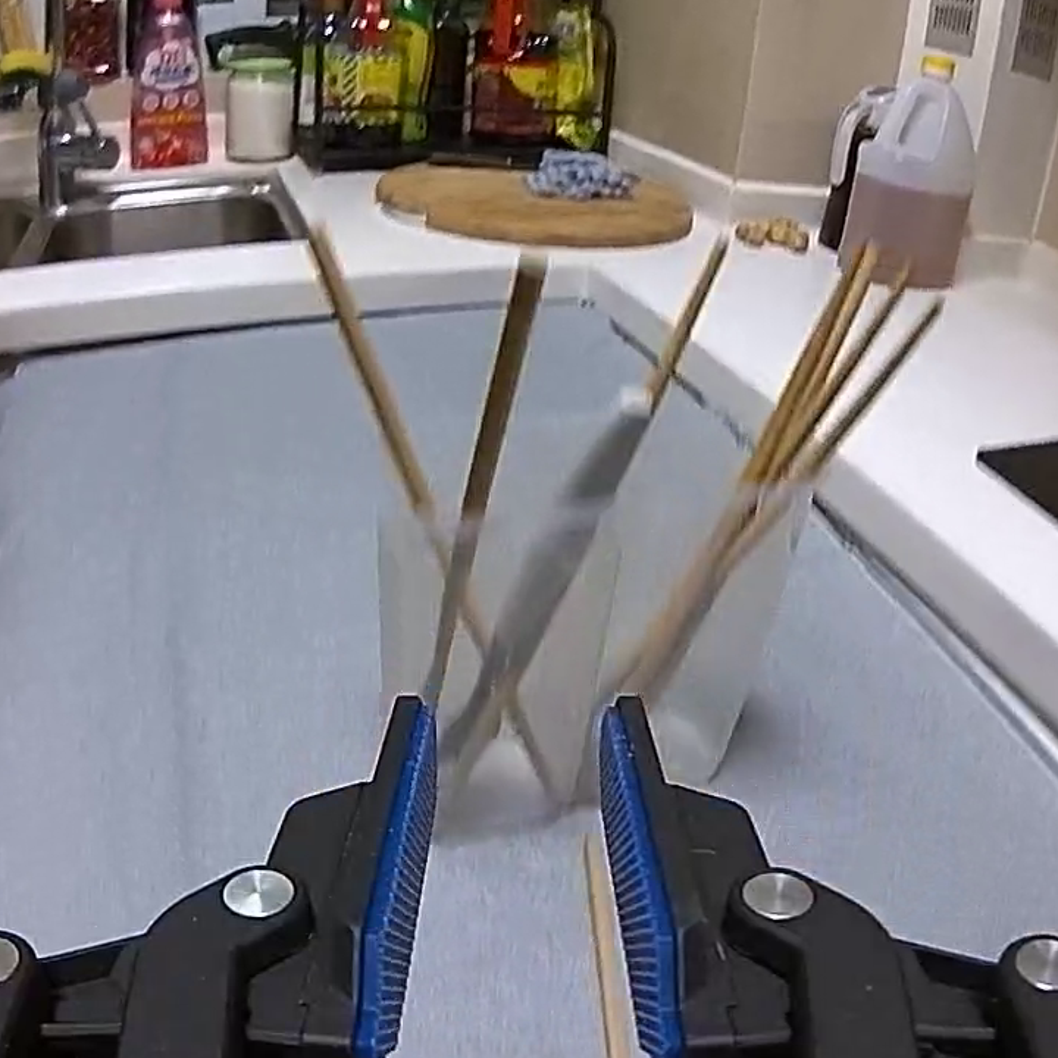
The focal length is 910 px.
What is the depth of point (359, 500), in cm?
52.6
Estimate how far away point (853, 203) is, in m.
0.854
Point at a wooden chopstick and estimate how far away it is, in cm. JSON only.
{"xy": [360, 338], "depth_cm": 26.5}
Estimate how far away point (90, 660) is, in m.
0.394
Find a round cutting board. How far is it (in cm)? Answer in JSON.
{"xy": [491, 206], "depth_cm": 89.8}
